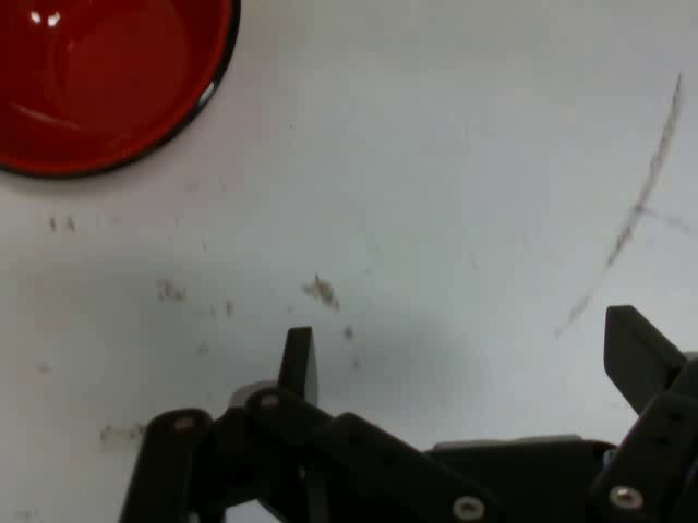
Tell me the distance from the viewpoint to the bowl @ column 98, row 76.

30.3 cm

Compute the depth of the spot at pixel column 621, row 298 in camera coordinates.

29.0 cm

Find the distance between the spot at pixel column 36, row 86 and the camera.

29.9 cm

How far off is the spot at pixel column 276, row 338 from whoever took this picture?

29.3 cm

Roughly how far is the spot at pixel column 621, row 298 from the bowl @ column 98, row 76 in the actual scene?

25.4 cm

Length of the straight line joining the spot at pixel column 216, row 36 and the spot at pixel column 48, row 51?

8.0 cm

